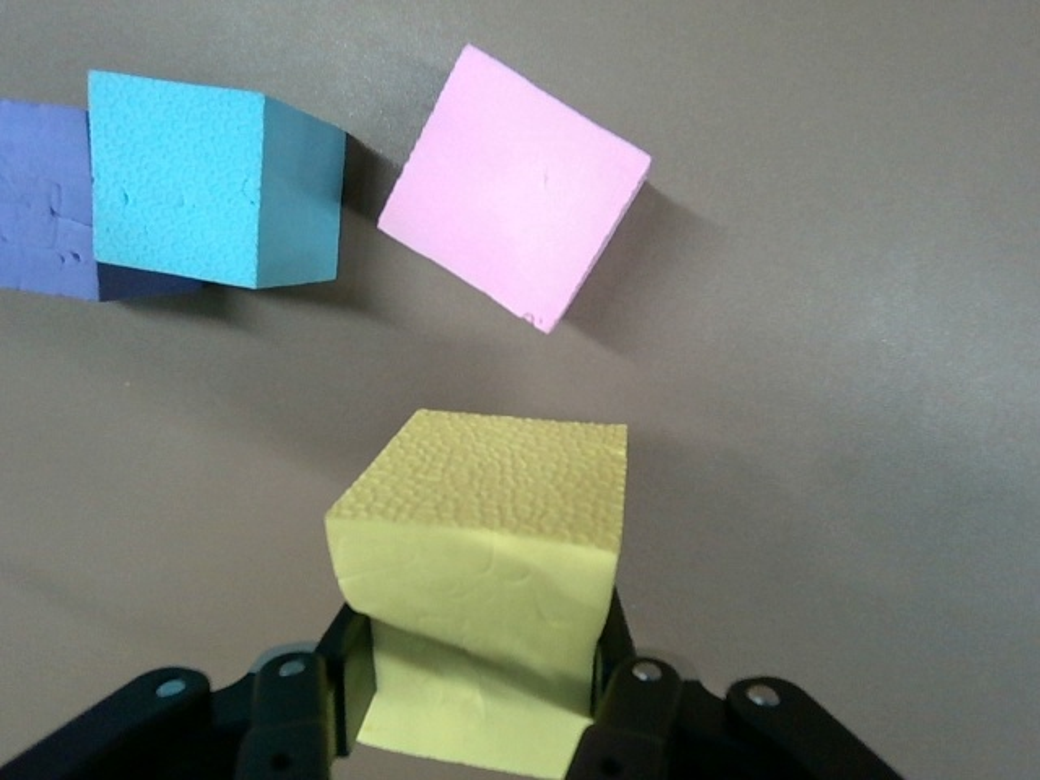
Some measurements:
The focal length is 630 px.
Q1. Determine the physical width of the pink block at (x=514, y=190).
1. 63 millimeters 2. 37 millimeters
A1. 1. 63 millimeters

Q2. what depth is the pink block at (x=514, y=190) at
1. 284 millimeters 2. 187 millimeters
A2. 2. 187 millimeters

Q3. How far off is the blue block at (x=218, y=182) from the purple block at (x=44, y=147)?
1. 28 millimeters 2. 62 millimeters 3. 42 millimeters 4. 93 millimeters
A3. 2. 62 millimeters

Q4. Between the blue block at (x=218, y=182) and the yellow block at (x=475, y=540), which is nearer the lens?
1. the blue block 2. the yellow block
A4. 2. the yellow block

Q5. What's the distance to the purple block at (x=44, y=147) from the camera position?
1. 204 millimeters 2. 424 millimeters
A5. 1. 204 millimeters

